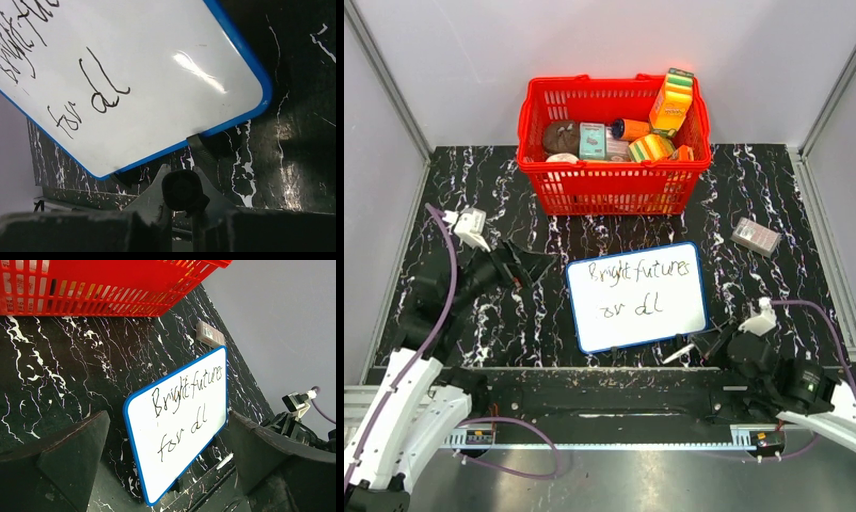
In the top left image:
> How wide is the marker at [183, 189] from the gripper's point of view? Reply in plain English.
About 0.016 m, judging by the image.
